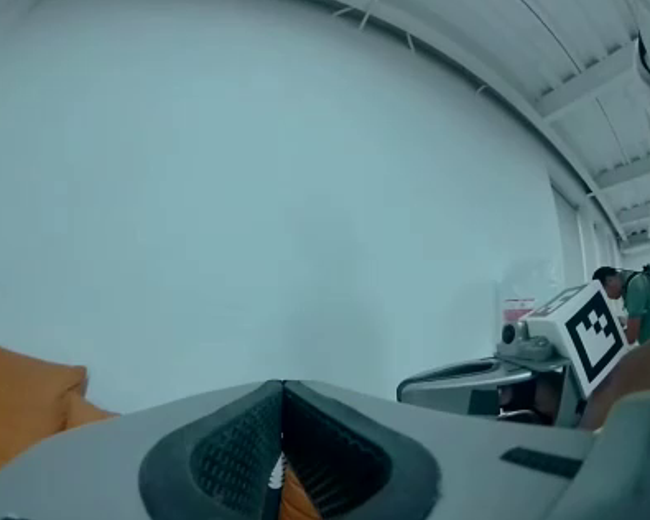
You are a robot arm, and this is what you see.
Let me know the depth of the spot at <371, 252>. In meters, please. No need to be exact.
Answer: I'd say 0.91 m.
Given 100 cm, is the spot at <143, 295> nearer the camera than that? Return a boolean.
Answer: true
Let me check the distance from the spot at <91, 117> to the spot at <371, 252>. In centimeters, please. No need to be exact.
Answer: They're about 114 cm apart.
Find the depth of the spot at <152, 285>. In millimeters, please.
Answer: 602 mm, roughly.
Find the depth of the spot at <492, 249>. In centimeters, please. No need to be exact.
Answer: Roughly 124 cm.
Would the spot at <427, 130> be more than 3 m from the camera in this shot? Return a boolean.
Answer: false
